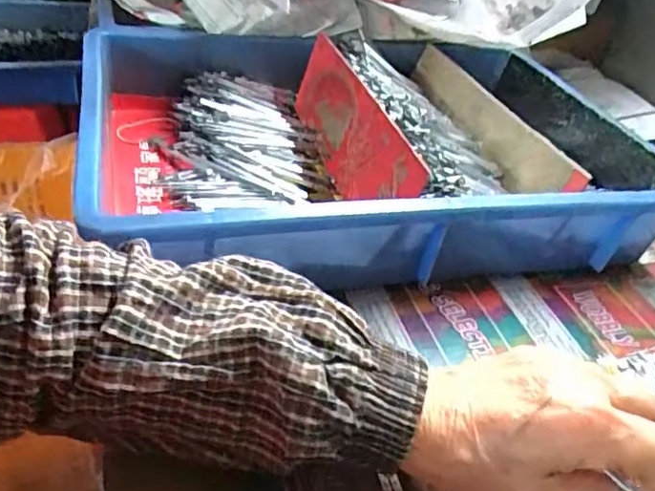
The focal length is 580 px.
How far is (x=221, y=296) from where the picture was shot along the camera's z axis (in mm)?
265

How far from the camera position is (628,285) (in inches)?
17.97

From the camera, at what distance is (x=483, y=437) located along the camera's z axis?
9.48 inches

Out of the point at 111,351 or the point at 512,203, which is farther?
the point at 512,203

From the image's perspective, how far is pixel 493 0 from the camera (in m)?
0.547

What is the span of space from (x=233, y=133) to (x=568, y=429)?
35.1 cm

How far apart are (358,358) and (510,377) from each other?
0.067 metres

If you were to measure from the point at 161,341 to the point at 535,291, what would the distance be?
11.70 inches

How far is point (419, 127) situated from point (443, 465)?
0.838 ft

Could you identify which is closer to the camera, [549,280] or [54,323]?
[54,323]

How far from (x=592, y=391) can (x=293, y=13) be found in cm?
38.6

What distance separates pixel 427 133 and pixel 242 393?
0.254 m

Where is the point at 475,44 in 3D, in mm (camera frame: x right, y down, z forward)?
(140, -190, 557)

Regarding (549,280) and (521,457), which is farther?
(549,280)

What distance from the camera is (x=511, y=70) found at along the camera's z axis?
0.585 meters

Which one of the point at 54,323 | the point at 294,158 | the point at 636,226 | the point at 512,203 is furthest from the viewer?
the point at 294,158

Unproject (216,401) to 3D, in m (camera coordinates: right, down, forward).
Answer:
(-0.048, 0.067, 0.247)

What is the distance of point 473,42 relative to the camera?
21.91 inches

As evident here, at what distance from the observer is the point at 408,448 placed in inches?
9.70

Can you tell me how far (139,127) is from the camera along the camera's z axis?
513 mm

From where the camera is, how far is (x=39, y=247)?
0.245m

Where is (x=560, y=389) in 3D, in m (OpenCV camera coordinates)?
(0.095, 0.059, 0.243)

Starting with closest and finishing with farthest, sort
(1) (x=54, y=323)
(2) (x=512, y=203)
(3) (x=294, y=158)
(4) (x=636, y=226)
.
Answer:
1. (1) (x=54, y=323)
2. (2) (x=512, y=203)
3. (4) (x=636, y=226)
4. (3) (x=294, y=158)
